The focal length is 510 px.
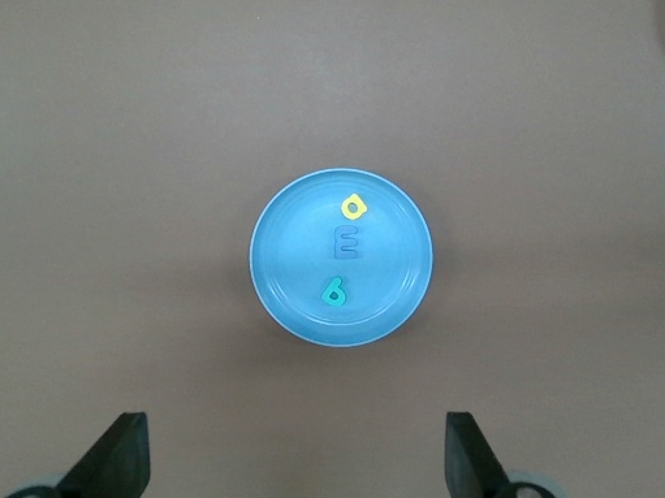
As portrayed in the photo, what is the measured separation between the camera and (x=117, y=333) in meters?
0.580

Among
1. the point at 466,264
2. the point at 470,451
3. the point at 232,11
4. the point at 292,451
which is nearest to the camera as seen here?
the point at 470,451

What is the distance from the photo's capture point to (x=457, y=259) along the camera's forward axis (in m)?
0.573

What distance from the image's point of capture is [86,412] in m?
0.596

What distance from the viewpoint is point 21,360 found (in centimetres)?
58.3

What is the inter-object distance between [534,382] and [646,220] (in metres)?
0.227

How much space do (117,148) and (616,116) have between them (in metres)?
0.547

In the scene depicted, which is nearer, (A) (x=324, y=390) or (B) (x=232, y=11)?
(B) (x=232, y=11)

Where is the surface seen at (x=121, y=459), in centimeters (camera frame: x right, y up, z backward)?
(-5.5, -5.5, -13.2)

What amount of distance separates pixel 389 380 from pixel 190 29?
449 mm

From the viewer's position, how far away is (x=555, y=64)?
0.536 meters

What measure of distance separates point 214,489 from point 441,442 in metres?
0.282

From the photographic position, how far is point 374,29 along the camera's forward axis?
0.525 meters

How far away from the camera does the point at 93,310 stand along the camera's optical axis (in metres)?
0.574

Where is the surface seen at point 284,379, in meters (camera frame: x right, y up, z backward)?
(-0.056, -0.152, -0.594)

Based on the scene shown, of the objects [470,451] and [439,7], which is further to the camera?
[439,7]

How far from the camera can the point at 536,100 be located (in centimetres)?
54.3

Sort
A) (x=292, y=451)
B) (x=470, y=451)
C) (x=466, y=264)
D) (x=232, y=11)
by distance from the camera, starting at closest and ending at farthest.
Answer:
1. (x=470, y=451)
2. (x=232, y=11)
3. (x=466, y=264)
4. (x=292, y=451)

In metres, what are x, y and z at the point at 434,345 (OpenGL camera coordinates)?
(0.118, -0.112, -0.591)

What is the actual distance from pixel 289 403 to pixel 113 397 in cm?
20.6

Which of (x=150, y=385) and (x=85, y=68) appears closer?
(x=85, y=68)

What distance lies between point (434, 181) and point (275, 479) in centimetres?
40.2

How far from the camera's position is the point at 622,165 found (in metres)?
0.558
